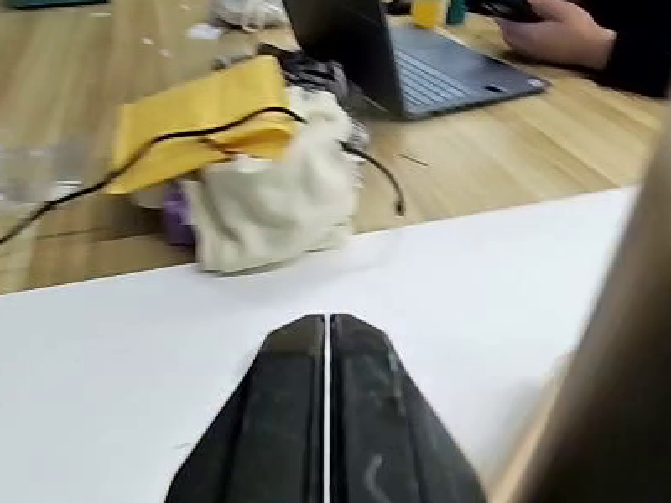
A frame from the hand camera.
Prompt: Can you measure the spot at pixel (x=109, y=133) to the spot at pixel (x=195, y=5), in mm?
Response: 482 mm

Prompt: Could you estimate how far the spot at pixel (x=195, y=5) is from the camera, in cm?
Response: 92.8 cm

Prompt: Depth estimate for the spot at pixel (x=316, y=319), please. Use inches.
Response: 3.5 in

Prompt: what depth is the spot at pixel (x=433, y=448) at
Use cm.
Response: 6.5 cm

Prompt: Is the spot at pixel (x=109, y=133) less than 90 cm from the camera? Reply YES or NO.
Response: YES

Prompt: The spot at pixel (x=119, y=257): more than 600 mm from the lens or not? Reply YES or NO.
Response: NO

